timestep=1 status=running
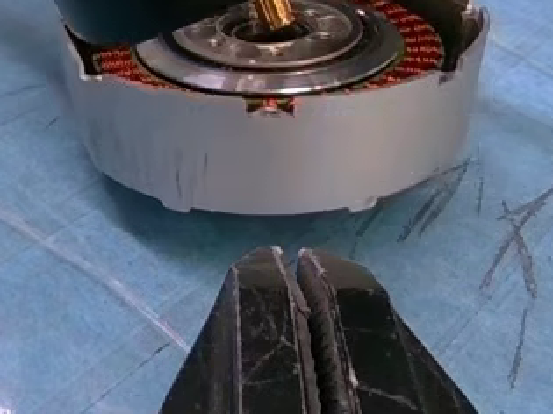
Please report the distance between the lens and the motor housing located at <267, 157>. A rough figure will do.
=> 12 cm
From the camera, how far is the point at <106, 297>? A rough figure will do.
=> 14 cm
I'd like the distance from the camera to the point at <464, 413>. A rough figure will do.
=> 7 cm
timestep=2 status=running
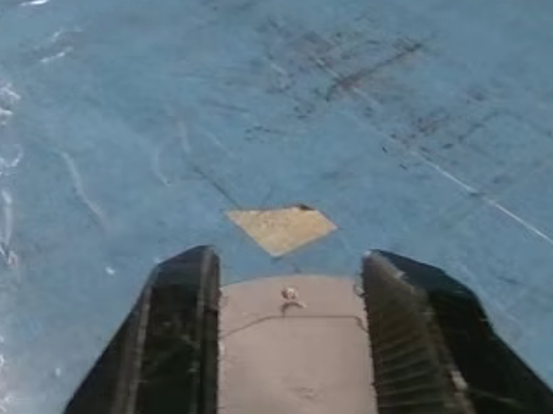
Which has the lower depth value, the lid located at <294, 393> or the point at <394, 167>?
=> the lid located at <294, 393>
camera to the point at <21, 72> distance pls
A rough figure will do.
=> 30 cm
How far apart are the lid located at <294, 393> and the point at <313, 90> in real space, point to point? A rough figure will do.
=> 17 cm
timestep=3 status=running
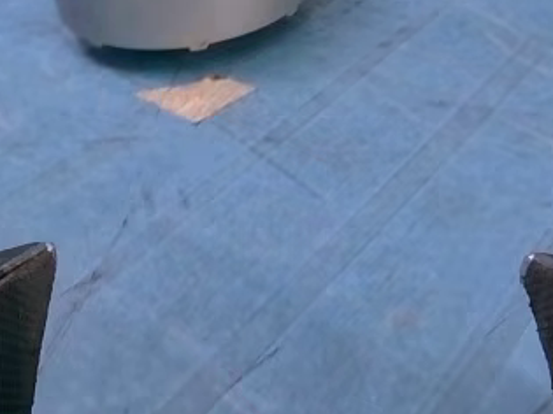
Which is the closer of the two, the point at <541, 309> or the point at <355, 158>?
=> the point at <541, 309>
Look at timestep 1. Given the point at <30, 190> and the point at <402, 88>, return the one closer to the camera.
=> the point at <402, 88>
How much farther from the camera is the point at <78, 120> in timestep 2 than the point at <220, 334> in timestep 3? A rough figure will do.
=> 13 cm
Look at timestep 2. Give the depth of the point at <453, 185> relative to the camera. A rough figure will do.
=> 23 cm
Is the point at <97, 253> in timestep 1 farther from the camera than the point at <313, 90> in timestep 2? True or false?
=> false
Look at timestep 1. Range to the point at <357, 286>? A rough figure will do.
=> 8 cm
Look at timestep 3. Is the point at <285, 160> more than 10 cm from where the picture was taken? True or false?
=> true
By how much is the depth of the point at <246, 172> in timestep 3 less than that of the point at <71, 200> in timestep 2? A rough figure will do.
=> 6 cm
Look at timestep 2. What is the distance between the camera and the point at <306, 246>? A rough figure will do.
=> 22 cm
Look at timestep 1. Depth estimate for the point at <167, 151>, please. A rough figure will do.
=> 12 cm
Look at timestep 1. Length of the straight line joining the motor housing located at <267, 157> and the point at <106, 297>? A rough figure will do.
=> 5 cm
